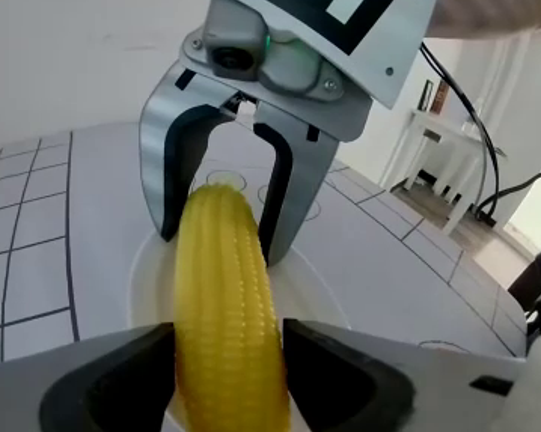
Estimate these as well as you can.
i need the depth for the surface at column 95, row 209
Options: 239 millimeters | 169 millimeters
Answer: 169 millimeters
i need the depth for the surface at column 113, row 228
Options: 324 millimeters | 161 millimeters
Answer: 161 millimeters
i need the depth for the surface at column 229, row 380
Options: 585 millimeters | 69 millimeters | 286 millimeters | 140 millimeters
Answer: 69 millimeters
